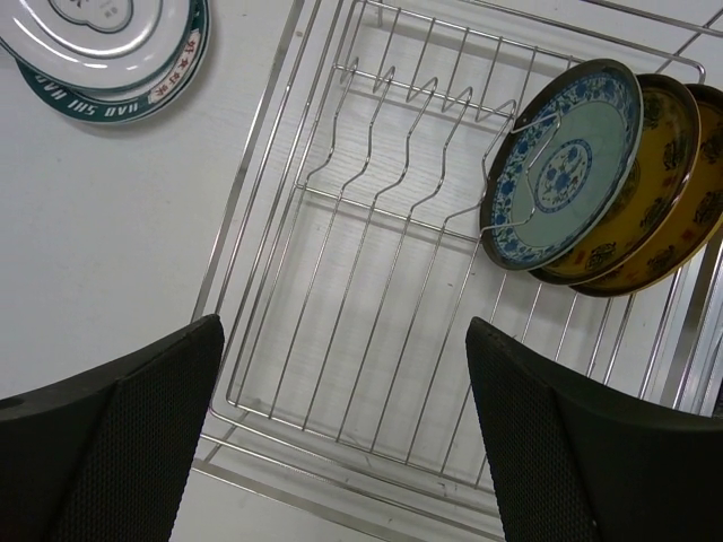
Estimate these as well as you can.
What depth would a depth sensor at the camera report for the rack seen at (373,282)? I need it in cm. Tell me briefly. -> Estimated at 39.4 cm.
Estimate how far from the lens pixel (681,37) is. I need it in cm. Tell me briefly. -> 38.0 cm from the camera.
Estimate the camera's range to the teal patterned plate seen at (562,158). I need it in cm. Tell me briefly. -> It's roughly 31.4 cm from the lens.
